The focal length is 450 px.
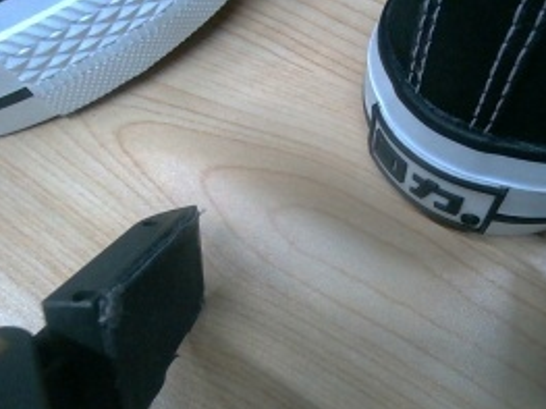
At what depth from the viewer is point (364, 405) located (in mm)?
91

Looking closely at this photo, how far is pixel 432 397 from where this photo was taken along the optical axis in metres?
0.089

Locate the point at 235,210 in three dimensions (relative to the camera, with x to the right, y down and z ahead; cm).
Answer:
(-0.9, 0.2, 11.6)

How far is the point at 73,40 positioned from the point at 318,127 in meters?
0.064

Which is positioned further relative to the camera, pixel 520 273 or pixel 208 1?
pixel 208 1

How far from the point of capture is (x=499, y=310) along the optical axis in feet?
0.314

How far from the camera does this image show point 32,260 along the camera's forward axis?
0.116 metres

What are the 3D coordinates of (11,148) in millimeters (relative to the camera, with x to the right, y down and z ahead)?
(-70, -15, 134)

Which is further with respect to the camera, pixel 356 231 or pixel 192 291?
pixel 356 231

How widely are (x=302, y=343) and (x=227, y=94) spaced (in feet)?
0.246

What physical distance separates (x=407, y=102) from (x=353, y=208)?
32mm

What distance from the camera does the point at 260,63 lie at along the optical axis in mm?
139

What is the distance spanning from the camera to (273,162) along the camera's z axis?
0.121 meters

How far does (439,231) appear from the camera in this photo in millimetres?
107

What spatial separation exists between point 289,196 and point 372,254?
2.6 cm

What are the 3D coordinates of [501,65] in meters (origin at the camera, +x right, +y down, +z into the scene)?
(0.039, -0.024, 0.073)

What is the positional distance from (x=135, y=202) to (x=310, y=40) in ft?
0.237

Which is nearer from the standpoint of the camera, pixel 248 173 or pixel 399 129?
pixel 399 129

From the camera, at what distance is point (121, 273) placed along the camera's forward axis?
0.226ft

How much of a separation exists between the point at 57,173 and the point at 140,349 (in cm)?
7.5

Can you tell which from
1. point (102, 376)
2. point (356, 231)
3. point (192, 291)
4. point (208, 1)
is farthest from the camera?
point (208, 1)

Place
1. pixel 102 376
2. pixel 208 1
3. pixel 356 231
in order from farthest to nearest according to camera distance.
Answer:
pixel 208 1 → pixel 356 231 → pixel 102 376

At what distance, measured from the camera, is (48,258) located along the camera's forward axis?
116 millimetres
